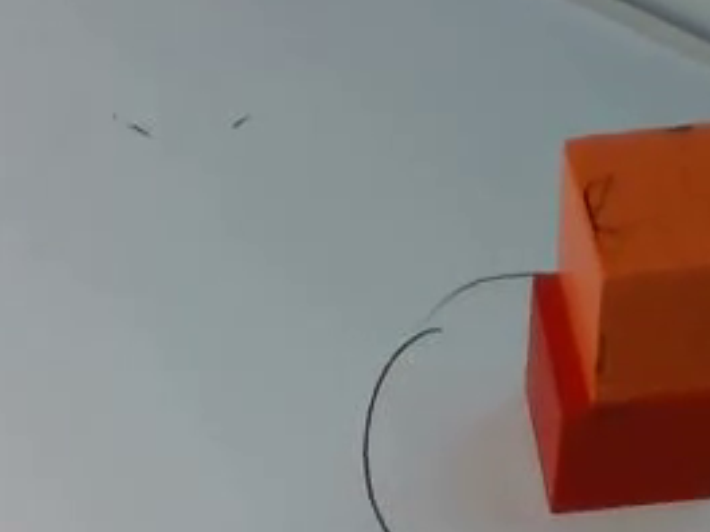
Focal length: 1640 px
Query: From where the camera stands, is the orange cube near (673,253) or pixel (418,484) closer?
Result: orange cube near (673,253)
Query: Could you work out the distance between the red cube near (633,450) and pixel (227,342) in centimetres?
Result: 14.2
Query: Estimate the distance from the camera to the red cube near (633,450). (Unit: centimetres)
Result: 45.8
